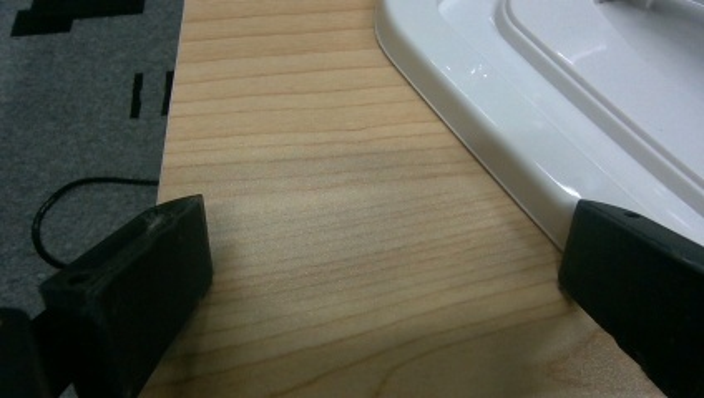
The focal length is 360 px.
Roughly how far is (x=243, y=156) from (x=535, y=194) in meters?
0.088

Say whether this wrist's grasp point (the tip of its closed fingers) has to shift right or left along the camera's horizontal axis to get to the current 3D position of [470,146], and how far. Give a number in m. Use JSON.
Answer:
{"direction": "right", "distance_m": 0.028}

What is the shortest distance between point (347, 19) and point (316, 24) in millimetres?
13

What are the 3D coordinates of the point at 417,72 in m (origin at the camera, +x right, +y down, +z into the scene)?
(0.022, -0.042, 0.120)

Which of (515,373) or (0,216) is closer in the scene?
(515,373)

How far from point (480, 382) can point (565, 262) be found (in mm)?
36

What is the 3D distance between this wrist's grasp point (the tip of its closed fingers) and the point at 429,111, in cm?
4.1

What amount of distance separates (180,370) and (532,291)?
3.68 inches

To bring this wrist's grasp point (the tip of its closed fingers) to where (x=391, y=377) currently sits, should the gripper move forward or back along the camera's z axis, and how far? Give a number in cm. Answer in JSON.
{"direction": "back", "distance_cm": 2.5}

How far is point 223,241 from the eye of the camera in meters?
0.103

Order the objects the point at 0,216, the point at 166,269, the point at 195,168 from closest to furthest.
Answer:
the point at 166,269
the point at 195,168
the point at 0,216

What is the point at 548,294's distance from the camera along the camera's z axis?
97 millimetres

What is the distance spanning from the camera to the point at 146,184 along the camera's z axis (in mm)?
742

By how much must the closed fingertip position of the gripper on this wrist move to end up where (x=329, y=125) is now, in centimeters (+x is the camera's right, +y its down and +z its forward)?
(-1.7, -3.2, 0.6)

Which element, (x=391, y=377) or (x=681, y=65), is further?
(x=681, y=65)

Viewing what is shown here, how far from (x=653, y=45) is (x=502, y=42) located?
53 mm

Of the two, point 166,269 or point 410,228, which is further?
point 410,228

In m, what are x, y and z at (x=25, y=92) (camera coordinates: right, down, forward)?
(-0.768, -0.253, 0.842)

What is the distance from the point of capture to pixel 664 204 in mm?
104

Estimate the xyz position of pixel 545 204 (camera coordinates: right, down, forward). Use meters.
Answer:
(0.054, 0.002, 0.100)

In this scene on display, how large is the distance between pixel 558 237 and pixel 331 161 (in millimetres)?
70

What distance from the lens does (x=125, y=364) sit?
5.8 centimetres

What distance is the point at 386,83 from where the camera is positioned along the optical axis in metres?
0.127

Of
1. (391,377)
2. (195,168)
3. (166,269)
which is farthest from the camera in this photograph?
(195,168)

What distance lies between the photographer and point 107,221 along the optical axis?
708mm

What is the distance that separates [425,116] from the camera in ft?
0.397

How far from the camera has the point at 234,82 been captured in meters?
0.127
